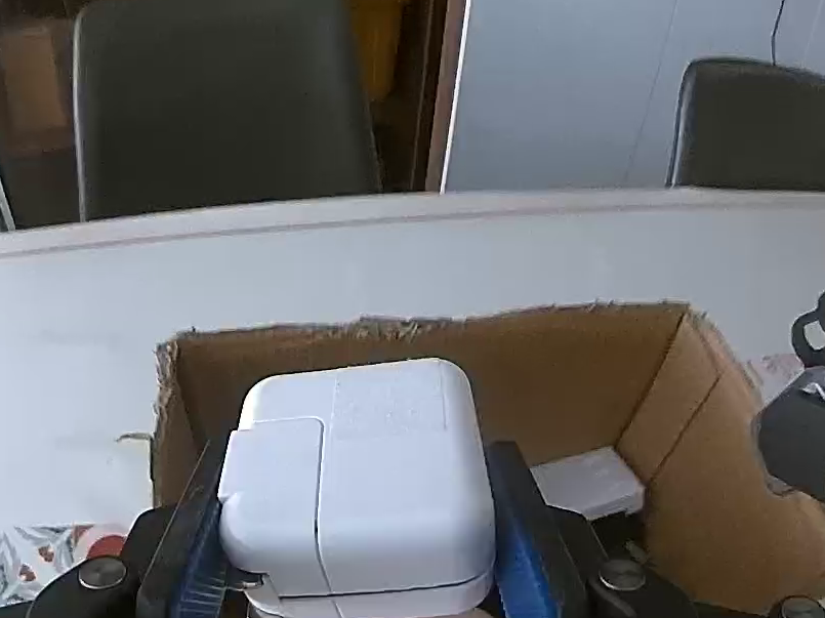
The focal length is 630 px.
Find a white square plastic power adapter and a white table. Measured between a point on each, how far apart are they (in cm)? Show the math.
White square plastic power adapter: pixel (359, 502), depth ≈ 8.8 cm
White table: pixel (10, 359), depth ≈ 40.8 cm
Difference across the image ≈ 25.6 cm
Depth difference = 40.8 - 8.8 = 32.0 cm
Straight-line distance = √(difference across the image² + depth difference²) = √(25.6² + 32.0²) = 41.0 cm
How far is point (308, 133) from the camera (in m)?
0.817
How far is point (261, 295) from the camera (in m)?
0.472
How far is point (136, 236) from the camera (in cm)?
51.6
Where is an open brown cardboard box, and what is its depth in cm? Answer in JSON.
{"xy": [728, 420], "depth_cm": 23.8}
